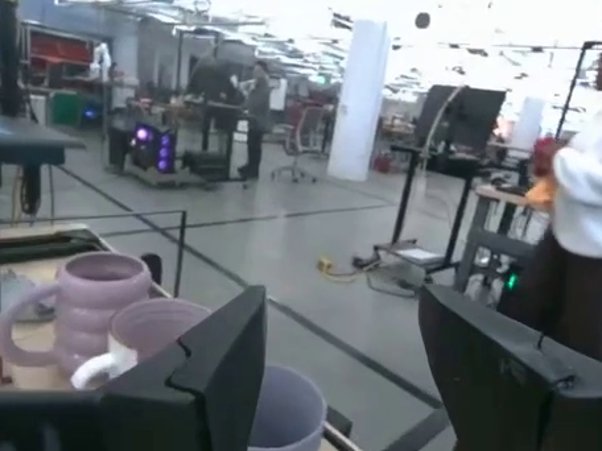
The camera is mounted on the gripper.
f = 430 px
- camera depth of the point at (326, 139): 17.5ft.
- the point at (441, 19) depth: 15.3ft.
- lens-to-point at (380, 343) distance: 7.7ft.
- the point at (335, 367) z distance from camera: 6.7ft.
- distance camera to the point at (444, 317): 0.3ft.
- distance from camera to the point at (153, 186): 15.4ft.
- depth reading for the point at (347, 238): 13.2ft.
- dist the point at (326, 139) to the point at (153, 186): 7.0ft.
